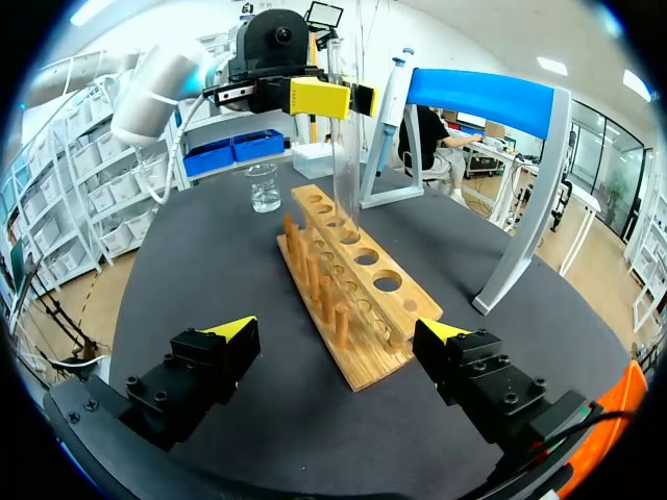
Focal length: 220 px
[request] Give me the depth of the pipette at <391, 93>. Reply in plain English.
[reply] The camera is separated from the pipette at <391, 93> by 27.1 cm.
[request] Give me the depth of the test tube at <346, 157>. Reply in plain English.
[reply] The camera is separated from the test tube at <346, 157> by 14.7 cm.
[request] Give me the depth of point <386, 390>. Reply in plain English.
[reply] The camera is separated from point <386, 390> by 16.1 cm.
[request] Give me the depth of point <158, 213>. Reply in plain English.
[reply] The camera is separated from point <158, 213> by 45.6 cm.
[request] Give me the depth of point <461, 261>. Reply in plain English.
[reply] The camera is separated from point <461, 261> by 28.9 cm.
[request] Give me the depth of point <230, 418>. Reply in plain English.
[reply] The camera is separated from point <230, 418> by 13.2 cm.
